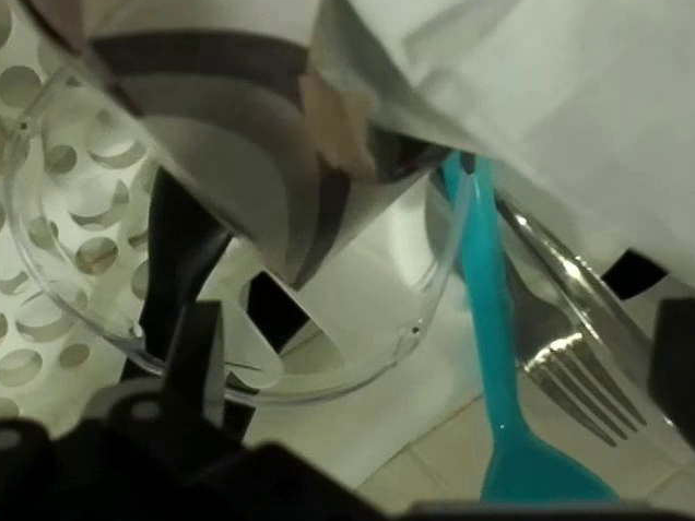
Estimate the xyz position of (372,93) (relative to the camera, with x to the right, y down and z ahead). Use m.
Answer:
(0.004, -0.030, 0.143)

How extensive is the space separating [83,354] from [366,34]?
235 mm

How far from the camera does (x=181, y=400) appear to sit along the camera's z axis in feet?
0.386

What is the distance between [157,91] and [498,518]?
7.1cm

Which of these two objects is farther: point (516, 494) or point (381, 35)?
point (516, 494)

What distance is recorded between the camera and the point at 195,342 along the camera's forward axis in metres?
0.135

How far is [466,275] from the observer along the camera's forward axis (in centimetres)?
27.9

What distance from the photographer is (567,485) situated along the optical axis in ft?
0.883

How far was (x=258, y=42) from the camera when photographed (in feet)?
0.382

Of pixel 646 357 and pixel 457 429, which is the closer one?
pixel 646 357

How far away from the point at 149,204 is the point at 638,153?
21.2 centimetres

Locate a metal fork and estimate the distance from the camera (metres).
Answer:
[577, 376], 0.288 metres

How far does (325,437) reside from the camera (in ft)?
0.964

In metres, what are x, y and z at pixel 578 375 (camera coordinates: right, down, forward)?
(0.080, 0.040, 0.288)

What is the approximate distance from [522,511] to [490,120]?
0.063m

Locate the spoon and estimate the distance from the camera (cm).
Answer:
(492, 308), 28.0 cm

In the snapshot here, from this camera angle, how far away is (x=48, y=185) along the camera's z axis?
0.899ft

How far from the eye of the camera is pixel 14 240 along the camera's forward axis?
0.911 feet

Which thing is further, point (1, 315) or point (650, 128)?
point (1, 315)
